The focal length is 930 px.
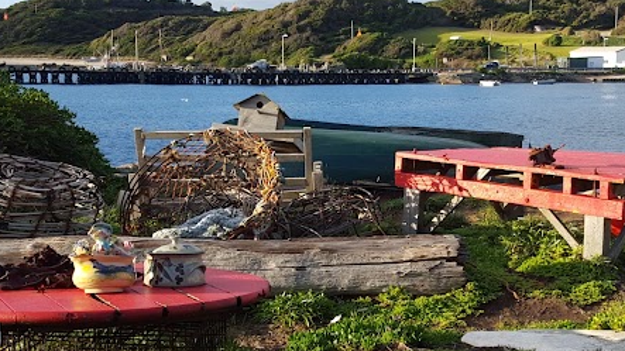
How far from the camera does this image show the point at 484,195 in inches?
429

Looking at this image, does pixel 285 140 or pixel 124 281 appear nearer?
pixel 124 281

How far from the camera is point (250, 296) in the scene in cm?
496

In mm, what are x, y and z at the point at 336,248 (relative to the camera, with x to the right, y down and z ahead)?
(221, 661, 8343)

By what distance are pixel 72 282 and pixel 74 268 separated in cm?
8

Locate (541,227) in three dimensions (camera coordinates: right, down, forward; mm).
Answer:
(2812, 643, 11257)

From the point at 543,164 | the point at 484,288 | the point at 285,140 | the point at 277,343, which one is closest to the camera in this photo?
the point at 277,343

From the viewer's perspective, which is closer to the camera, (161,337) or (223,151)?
(161,337)

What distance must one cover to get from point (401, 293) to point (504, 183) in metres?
3.52

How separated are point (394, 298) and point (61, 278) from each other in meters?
3.69

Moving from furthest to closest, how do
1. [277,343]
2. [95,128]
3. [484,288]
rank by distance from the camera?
1. [95,128]
2. [484,288]
3. [277,343]

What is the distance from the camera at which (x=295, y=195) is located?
11764 millimetres

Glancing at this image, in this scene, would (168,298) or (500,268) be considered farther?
(500,268)

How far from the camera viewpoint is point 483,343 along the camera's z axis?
6.68 m

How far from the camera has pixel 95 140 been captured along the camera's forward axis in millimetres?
14239

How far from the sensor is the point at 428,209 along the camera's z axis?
43.1ft

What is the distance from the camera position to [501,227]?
1127 centimetres

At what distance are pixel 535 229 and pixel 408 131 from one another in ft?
29.2

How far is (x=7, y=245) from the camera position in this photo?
818 centimetres

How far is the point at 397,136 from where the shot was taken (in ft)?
56.7

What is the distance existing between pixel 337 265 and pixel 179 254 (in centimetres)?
327

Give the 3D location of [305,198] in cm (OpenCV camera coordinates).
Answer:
(-8, 27, 1086)

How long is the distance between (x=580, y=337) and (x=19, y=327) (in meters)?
4.10
